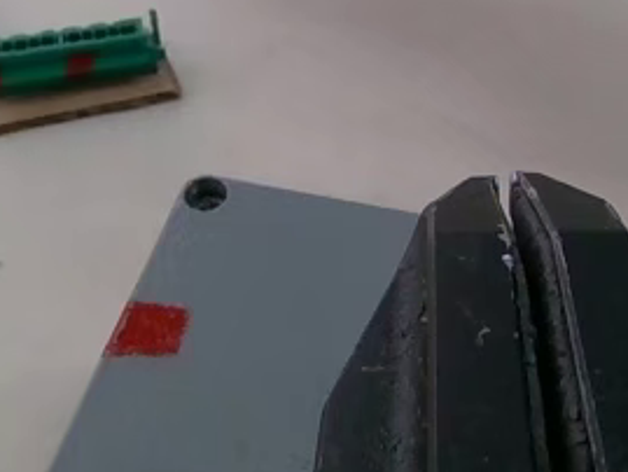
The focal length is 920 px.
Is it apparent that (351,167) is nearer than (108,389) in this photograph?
No

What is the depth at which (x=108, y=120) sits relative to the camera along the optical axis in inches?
10.18

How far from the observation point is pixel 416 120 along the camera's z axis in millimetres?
256

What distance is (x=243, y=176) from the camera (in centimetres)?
24.6

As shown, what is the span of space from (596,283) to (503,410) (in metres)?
0.014

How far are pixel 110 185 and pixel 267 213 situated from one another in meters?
0.092

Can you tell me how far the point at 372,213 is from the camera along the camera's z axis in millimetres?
164

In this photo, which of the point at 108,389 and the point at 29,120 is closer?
the point at 108,389

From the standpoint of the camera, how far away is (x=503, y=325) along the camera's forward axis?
0.069 meters

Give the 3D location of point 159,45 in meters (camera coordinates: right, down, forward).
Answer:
(-0.043, -0.053, 0.258)

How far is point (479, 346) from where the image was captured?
6.7 centimetres

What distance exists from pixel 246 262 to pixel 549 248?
89mm

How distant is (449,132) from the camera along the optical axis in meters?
0.253

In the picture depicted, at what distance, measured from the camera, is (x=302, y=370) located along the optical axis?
0.479 ft

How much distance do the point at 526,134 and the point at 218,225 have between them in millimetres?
118

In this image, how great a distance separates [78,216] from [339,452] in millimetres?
187

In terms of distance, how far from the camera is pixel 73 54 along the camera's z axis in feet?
0.824

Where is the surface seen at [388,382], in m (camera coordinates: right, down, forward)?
(0.006, 0.010, 0.068)

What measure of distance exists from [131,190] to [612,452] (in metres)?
0.198

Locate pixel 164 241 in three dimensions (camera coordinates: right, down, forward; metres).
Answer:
(-0.025, 0.001, 0.163)
